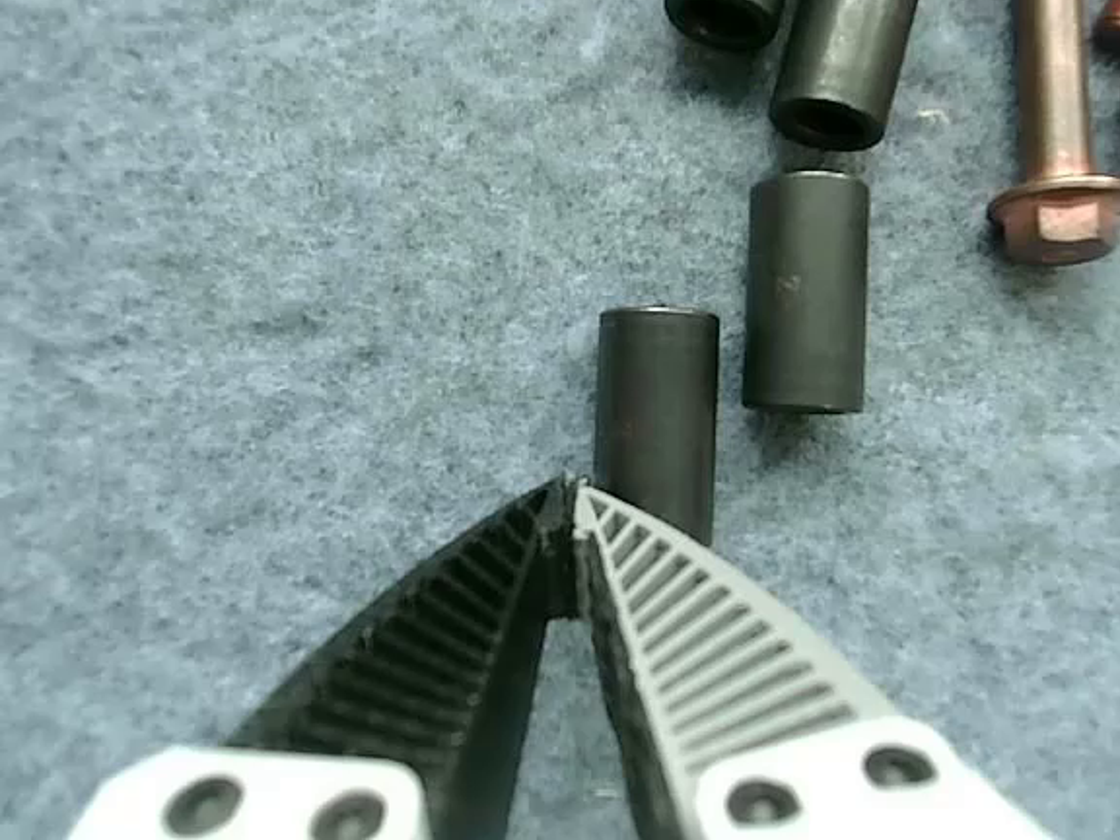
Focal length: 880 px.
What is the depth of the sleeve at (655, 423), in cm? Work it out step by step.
Actual size ~ 1.7 cm
Endpoints: (596, 421), (715, 426)
Size in the image = sqrt((715 - 596)**2 + (426 - 421)**2) = 119 px
Distance from the camera = focal length * actual size / size in the image = 880 * 1.7 / 119 = 12.6 cm
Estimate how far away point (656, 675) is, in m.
0.091
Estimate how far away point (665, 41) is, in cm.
14.1
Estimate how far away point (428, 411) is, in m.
0.135
